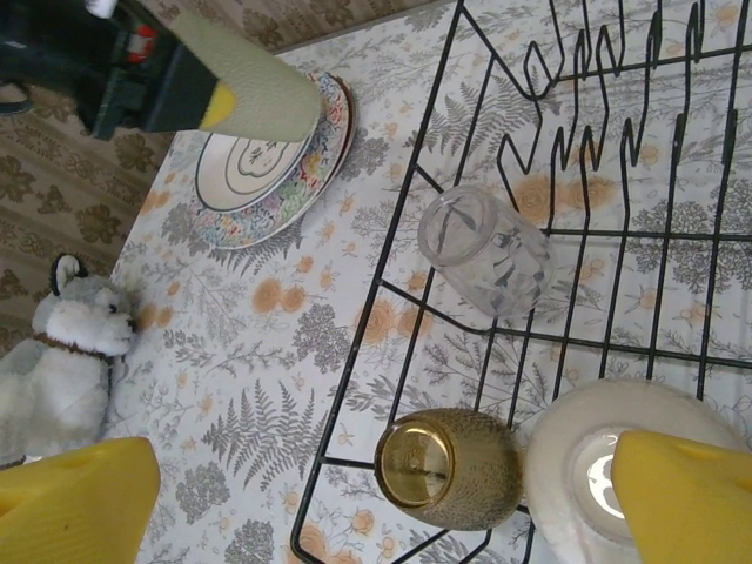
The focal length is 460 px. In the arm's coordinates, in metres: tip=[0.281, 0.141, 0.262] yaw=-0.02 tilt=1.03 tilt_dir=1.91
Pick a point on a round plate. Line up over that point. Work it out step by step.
Round plate: at (576, 511)
Going straight down, the gripper lands at: (554, 494)
Gap right in the picture ≈ 0.008 m
Gap up in the picture ≈ -0.008 m
Picture right, in the arm's axes = (cos(yaw), sin(yaw)) = (cos(-0.02), sin(-0.02)) = (1.000, -0.020)
Picture up, in the arm's axes = (-sin(yaw), cos(yaw)) = (0.020, 1.000)
Move = gap right × picture right + gap up × picture up = 0.008 × (1.000, -0.020) + (-0.008) × (0.020, 1.000) = (0.008, -0.008) m
Goal = tip + move = (0.281, 0.141) + (0.008, -0.008) = (0.289, 0.133) m
Length of the move = √(0.008² + (-0.008)²) = 0.011 m
Lined up to begin with (within 0.02 m)? 0.011 < 0.02, so yes
